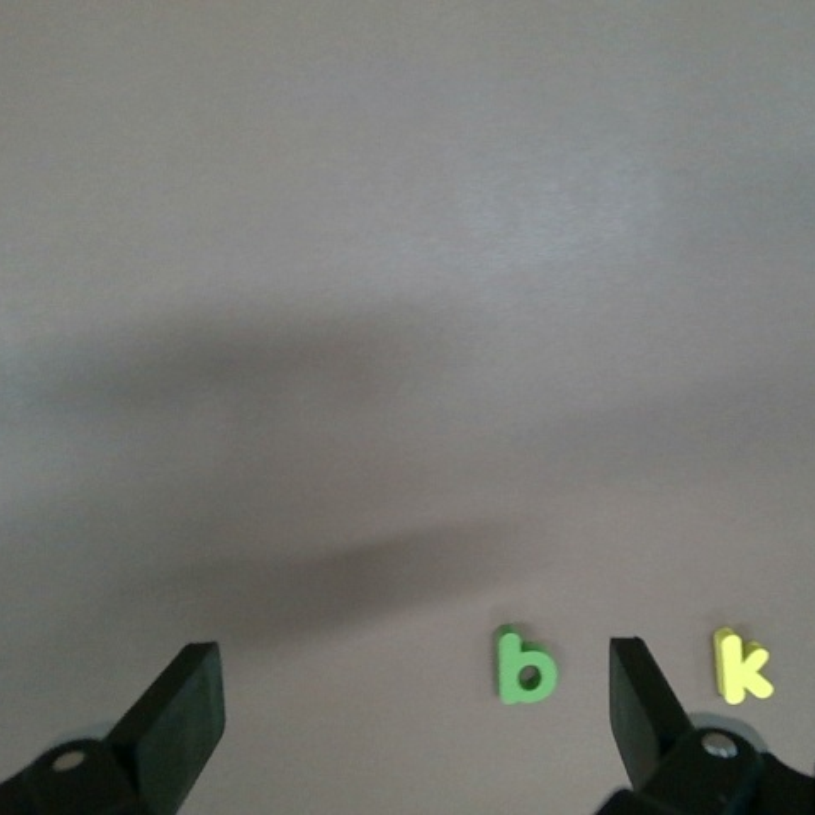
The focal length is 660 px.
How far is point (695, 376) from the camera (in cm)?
27.1
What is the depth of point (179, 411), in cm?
24.9
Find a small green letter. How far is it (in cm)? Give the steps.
Position in the image: (527, 666)
Edges: (499, 665), (555, 663)
Size in pixels = √((555 − 499)² + (665 − 663)²) = 56 px
Actual size ≈ 2.4 cm
Distance = focal length × actual size ÷ size in pixels = 660 × 2.4 ÷ 56 = 28.3 cm
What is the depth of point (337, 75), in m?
0.24
